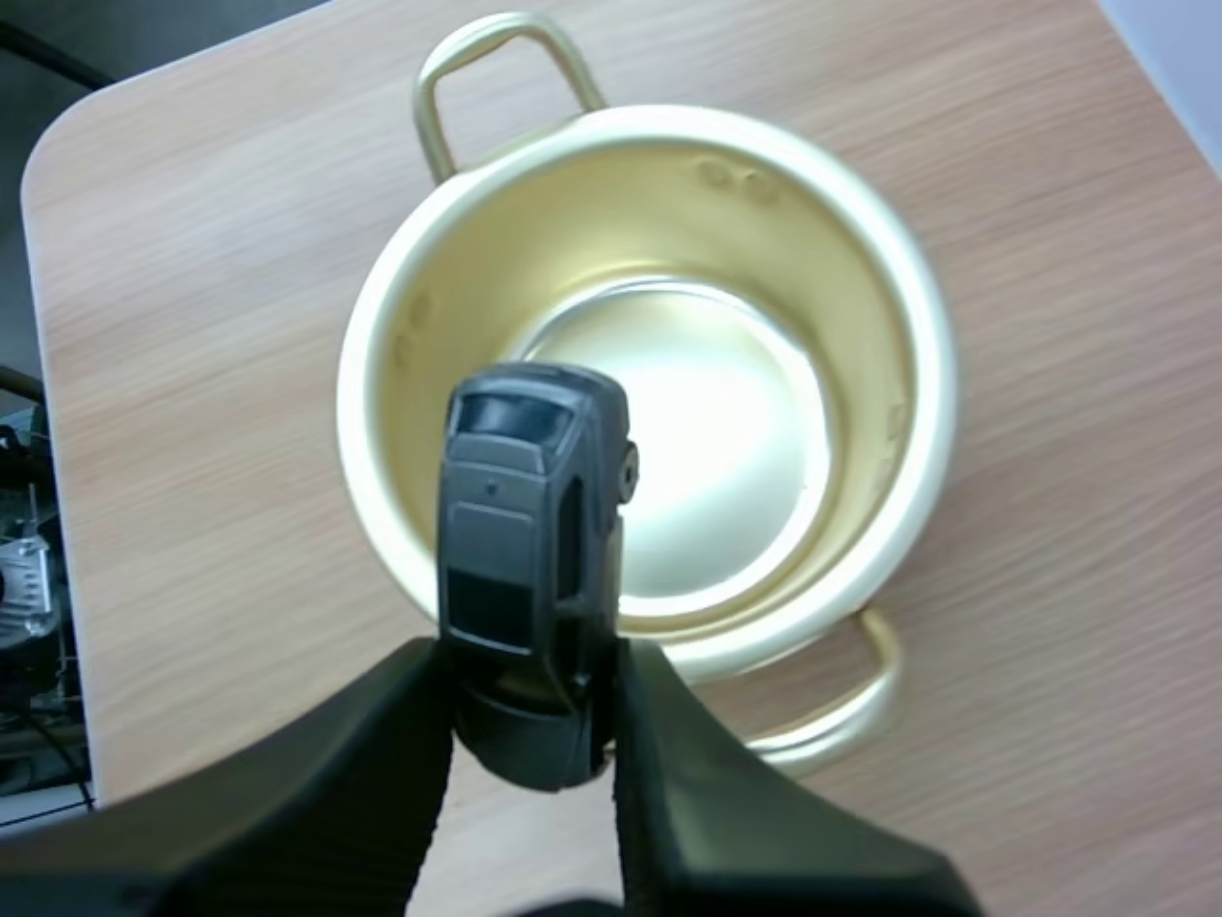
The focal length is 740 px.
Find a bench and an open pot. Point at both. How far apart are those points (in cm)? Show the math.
Bench: at (1070, 631), depth ≈ 22.9 cm
Open pot: at (802, 230), depth ≈ 21.8 cm
Offset across the image ≈ 14.9 cm
Depth offset = 22.9 - 21.8 = 1.1 cm
Distance = √(offset across the image² + depth offset²) = √(14.9² + 1.1²) = 14.9 cm
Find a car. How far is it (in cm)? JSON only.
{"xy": [526, 574], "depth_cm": 10.1}
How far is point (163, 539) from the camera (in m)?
0.28
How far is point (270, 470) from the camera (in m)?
0.28
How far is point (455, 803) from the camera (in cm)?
24.0
